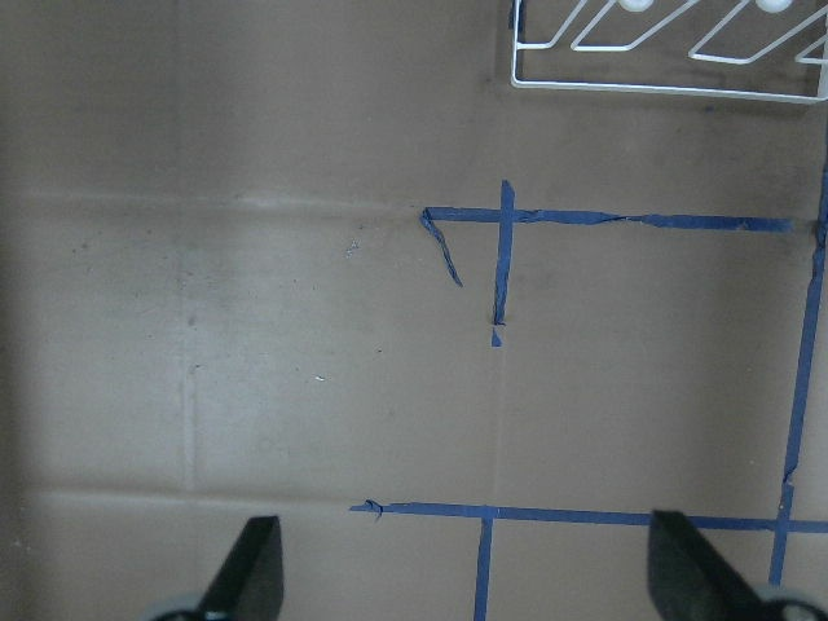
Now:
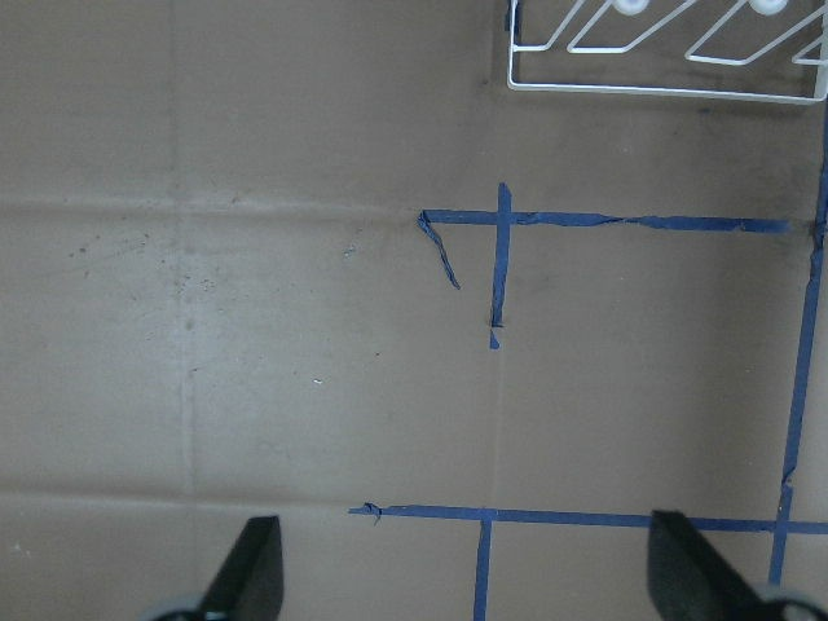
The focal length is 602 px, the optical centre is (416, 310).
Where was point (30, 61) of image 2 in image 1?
[33, 57]
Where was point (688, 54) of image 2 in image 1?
[692, 53]
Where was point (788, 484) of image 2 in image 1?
[789, 483]
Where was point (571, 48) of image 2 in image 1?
[574, 46]
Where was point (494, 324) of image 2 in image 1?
[497, 322]
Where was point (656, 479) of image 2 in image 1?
[657, 477]
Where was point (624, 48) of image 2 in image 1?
[627, 46]
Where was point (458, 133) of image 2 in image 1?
[461, 131]
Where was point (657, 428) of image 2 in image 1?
[659, 427]
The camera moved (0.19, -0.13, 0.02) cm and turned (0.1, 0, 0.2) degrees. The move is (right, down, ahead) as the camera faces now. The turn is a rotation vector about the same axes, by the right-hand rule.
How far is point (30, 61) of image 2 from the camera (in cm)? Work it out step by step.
Same point in image 1: (33, 57)
Lens distortion: small
Without the rotation = (33, 57) rotated by (-0.1, 0, -0.2) degrees = (32, 60)
Disparity in x = 32 - 30 = 2 px, too small to triangulate
Depth by eye ≈ 45.5 cm
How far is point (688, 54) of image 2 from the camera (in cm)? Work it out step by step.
Same point in image 1: (692, 53)
Lens distortion: small
Without the rotation = (692, 53) rotated by (-0.1, 0, -0.2) degrees = (691, 53)
Disparity in x = 691 - 688 = 3 px, too small to triangulate
Depth by eye ≈ 43.6 cm
